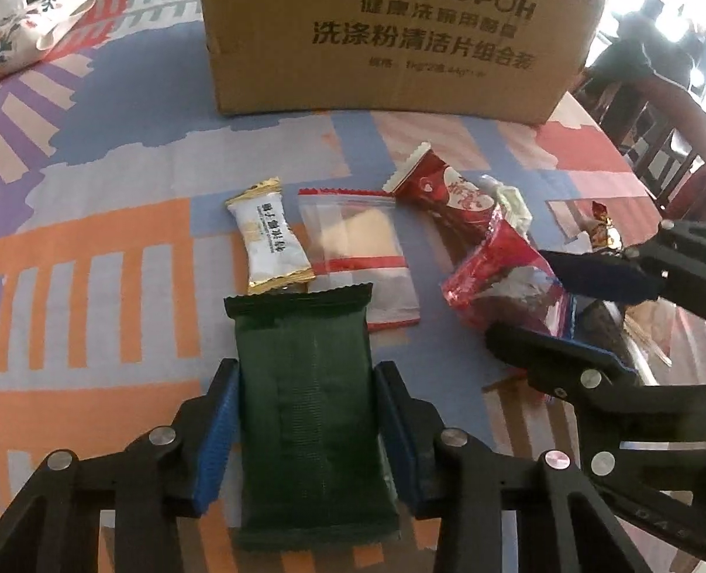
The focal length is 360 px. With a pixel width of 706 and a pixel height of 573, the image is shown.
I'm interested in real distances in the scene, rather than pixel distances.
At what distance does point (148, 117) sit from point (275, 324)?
162 mm

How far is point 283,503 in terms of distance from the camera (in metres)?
0.096

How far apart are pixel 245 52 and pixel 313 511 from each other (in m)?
0.194

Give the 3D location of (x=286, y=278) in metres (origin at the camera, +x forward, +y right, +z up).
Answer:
(0.132, -0.025, 0.003)

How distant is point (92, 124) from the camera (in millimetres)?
169

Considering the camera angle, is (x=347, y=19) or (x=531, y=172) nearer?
(x=347, y=19)

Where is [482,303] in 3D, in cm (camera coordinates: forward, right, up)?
(12.0, 4.5, -0.6)

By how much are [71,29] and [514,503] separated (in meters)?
0.542

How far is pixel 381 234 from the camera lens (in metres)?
0.147

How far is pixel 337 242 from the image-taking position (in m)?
0.140

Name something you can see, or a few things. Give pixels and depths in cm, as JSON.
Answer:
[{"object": "green packet", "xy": [305, 407], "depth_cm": 10.9}]

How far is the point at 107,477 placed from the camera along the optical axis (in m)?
0.059

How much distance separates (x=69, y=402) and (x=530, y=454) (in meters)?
0.186

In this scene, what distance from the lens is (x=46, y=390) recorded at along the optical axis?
0.102 metres

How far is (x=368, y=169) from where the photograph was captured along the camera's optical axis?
175 mm

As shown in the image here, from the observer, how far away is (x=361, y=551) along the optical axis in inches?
3.96

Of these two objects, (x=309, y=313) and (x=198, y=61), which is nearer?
(x=309, y=313)

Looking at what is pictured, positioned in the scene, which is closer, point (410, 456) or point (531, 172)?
point (410, 456)
